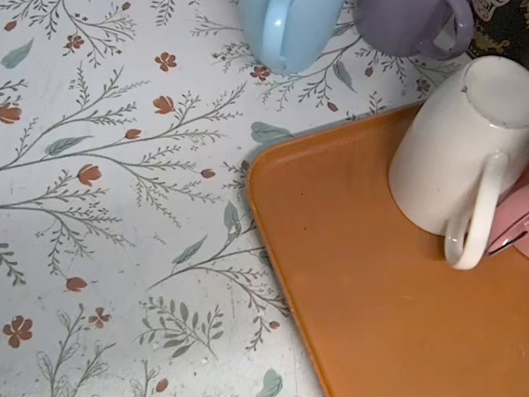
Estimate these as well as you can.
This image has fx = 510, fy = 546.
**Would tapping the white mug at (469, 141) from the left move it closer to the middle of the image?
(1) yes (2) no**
2

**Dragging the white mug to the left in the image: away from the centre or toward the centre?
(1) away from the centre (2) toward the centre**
2

